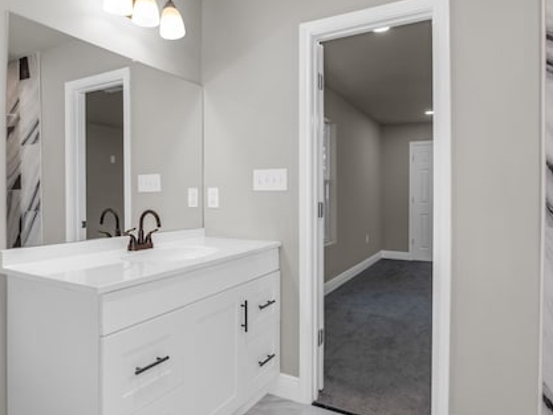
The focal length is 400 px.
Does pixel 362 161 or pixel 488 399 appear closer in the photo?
pixel 488 399

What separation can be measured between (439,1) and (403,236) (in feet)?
18.8

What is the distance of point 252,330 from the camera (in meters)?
2.06

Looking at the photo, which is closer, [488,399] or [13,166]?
[13,166]

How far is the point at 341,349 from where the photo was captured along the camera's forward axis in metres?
3.04

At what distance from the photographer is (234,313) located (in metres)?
1.91

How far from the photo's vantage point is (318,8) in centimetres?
215

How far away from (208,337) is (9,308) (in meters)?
0.79

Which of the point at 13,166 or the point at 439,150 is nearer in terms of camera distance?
the point at 13,166

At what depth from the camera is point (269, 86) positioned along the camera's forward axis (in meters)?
2.29

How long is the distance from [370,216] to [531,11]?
5.07 m

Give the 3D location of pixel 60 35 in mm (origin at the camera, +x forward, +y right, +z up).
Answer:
(1619, -940, 747)

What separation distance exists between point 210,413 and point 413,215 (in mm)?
5980

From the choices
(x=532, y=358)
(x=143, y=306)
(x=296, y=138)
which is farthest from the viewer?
(x=296, y=138)

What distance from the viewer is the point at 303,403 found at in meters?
2.24

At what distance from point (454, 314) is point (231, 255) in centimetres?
107

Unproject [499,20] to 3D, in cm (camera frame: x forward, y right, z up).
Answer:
(177, 96, 82)

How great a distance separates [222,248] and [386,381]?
135 cm

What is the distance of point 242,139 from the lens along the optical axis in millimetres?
2383

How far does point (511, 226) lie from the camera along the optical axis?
180cm

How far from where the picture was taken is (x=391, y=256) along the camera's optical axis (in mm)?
7251

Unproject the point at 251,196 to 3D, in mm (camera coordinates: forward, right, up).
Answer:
(2367, -160, 66)

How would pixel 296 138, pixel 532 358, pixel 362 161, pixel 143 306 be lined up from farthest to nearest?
pixel 362 161, pixel 296 138, pixel 532 358, pixel 143 306
